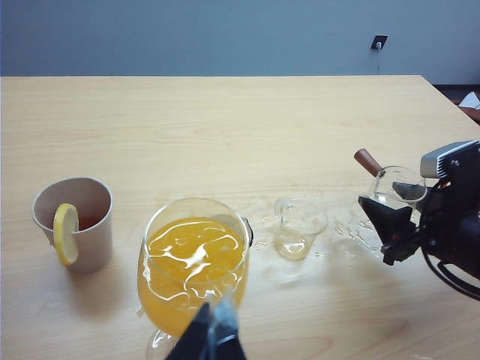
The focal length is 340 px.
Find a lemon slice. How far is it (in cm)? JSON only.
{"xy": [65, 220], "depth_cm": 30.5}
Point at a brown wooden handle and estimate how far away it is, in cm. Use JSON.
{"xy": [362, 155], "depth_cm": 44.9}
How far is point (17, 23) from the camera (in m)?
1.421
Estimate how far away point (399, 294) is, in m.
0.434
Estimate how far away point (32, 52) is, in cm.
152.5
